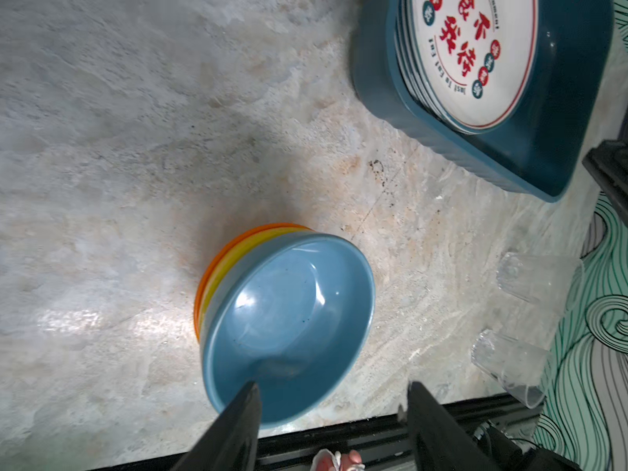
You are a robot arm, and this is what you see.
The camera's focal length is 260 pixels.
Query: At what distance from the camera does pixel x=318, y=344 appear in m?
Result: Somewhere near 0.204 m.
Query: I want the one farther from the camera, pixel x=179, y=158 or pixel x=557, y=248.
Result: It's pixel x=557, y=248.
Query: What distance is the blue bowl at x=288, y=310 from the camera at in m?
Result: 0.198 m from the camera.
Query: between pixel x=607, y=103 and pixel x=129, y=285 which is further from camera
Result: Farther: pixel x=607, y=103
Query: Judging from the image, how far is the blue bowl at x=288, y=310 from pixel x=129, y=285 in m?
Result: approx 0.116 m
